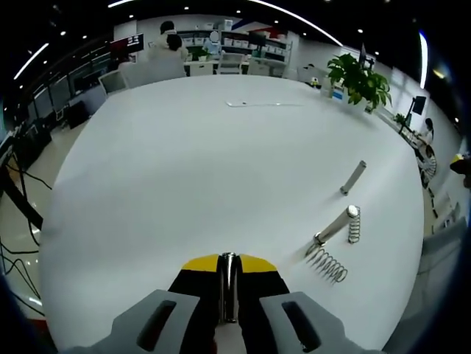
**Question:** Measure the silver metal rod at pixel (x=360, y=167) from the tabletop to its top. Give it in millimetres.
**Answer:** ~57 mm

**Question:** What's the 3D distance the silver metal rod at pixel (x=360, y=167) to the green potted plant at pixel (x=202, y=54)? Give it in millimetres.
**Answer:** ~3596 mm

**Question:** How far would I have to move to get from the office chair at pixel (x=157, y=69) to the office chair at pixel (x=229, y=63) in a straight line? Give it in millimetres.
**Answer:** ~2103 mm

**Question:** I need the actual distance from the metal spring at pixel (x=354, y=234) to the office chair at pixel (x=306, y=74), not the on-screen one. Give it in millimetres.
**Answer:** ~1646 mm

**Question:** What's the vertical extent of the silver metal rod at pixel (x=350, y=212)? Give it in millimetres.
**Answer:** ~59 mm

